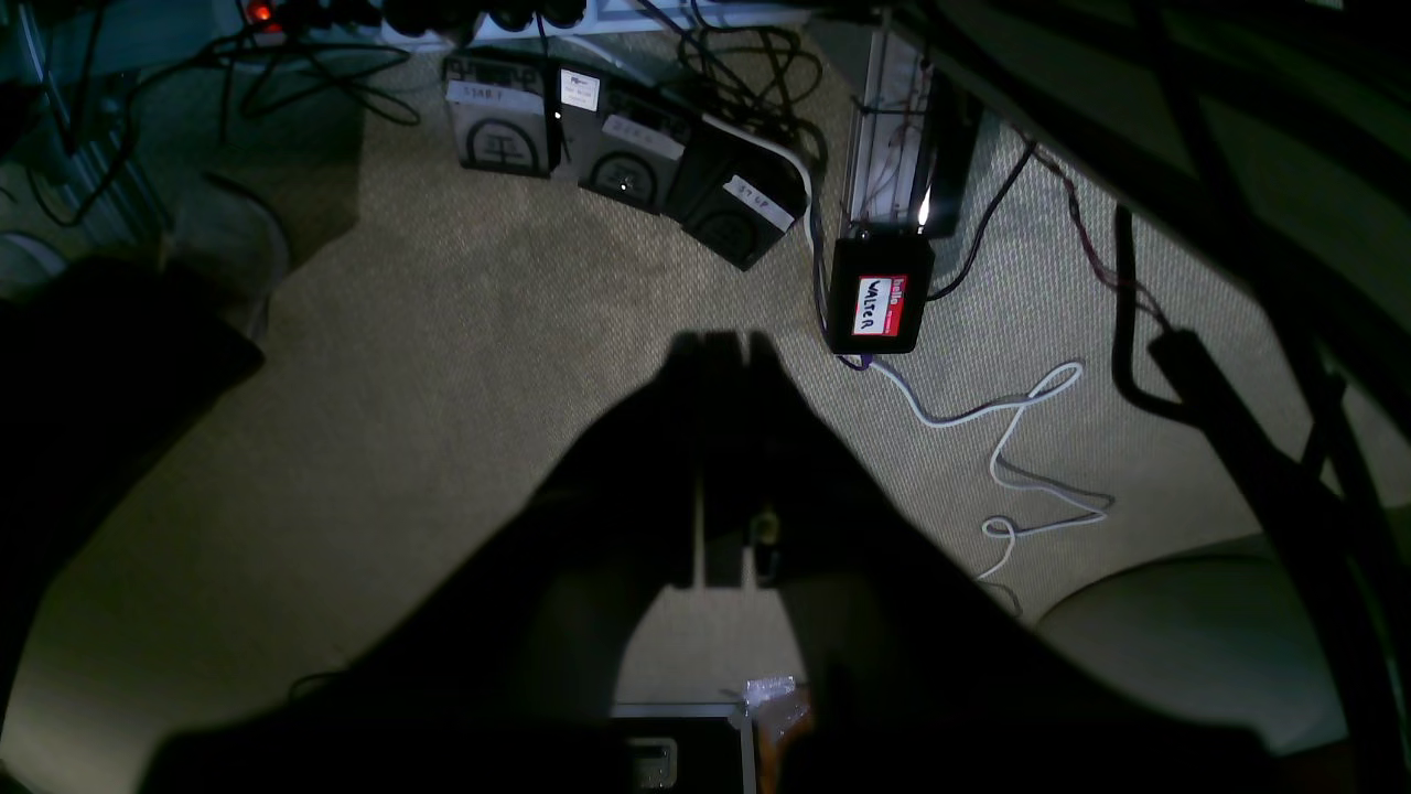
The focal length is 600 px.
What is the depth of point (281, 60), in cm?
52.6
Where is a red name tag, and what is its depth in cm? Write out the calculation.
Pixel: (880, 304)
Endpoints: (875, 335), (883, 276)
Span in pixels = sqrt((883 - 875)^2 + (335 - 276)^2) = 60 px
Real span: about 6.9 cm
Depth = focal length * real span / span in pixels = 600 * 6.9 / 60 = 69.0 cm
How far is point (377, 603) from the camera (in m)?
1.171
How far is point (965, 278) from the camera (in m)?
0.761
